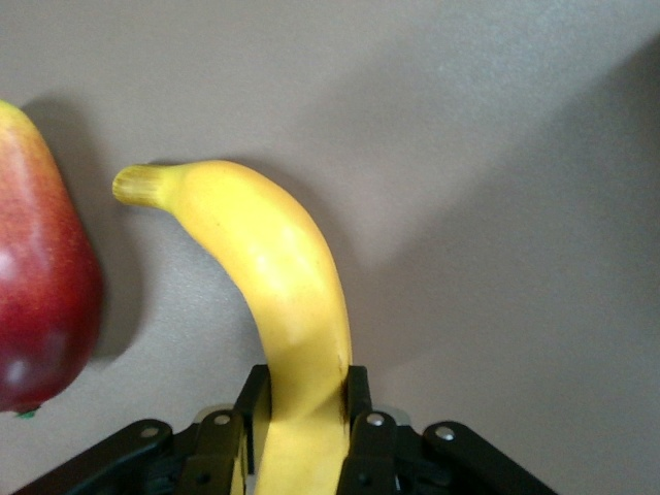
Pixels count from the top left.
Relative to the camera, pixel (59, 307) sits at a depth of 15 cm.
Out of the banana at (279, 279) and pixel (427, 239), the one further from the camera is pixel (427, 239).
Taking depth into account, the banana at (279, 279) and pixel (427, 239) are 7 cm apart.
